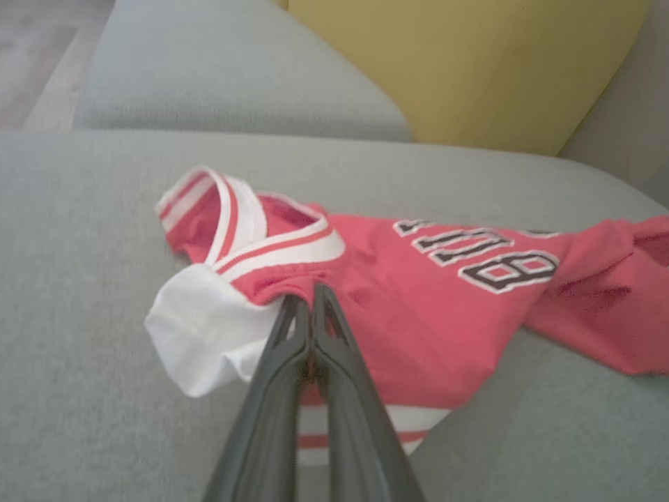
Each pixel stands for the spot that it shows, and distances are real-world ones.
Measured point to point, the spot at pixel (539, 167) and the spot at pixel (336, 192) are 35.4 cm apart.
From the lens, the yellow backrest near (469, 63) is about 59.8 cm away.
From the camera's viewpoint, the closer of the spot at pixel (281, 240) and the spot at pixel (539, 167) is the spot at pixel (281, 240).
The spot at pixel (551, 436) appears at a camera distance of 18.5 cm.
Straight-line distance, the spot at pixel (551, 436) to the yellow backrest near (469, 63): 59.7 cm.
The camera is separated from the spot at pixel (469, 210) by 33.0 cm.
Measured from the camera, the closer of the spot at pixel (336, 192) and the spot at pixel (63, 70) is the spot at pixel (336, 192).
